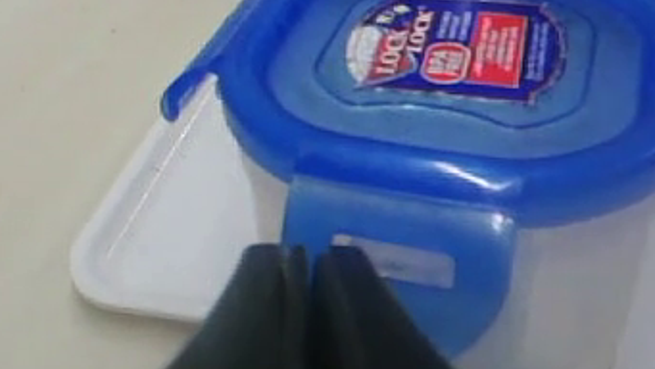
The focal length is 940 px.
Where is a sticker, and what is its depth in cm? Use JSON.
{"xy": [425, 43], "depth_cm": 16.7}
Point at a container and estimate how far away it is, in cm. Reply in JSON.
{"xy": [477, 116], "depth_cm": 14.8}
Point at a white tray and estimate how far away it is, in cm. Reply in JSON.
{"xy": [156, 254], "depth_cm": 37.9}
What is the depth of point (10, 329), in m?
0.351
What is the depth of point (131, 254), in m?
0.379
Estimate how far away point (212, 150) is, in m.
0.436
